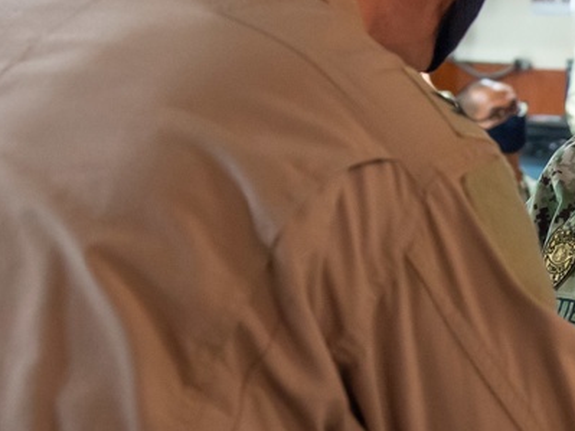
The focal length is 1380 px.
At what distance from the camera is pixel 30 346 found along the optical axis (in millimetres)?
901

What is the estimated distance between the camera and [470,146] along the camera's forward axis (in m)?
0.96

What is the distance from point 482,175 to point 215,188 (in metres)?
0.19

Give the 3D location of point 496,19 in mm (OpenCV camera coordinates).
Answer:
(1248, -1172, 8146)

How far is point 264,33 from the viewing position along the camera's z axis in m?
0.94

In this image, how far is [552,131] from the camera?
7.70 meters

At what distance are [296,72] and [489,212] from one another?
0.55ft

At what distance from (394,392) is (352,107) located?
0.20 meters

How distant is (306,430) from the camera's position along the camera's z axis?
0.94 m

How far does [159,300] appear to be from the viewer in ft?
2.93

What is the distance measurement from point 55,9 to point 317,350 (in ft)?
1.04

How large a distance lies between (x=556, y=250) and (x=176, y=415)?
0.99 m

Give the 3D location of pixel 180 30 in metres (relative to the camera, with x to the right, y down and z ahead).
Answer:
(-0.07, -0.13, 0.94)

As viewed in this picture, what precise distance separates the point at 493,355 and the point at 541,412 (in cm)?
6

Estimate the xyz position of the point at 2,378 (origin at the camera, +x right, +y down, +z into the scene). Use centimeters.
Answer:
(-18, 10, 91)

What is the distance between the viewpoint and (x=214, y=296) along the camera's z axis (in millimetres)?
895

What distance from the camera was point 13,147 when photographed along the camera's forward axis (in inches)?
36.3

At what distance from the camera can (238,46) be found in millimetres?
929
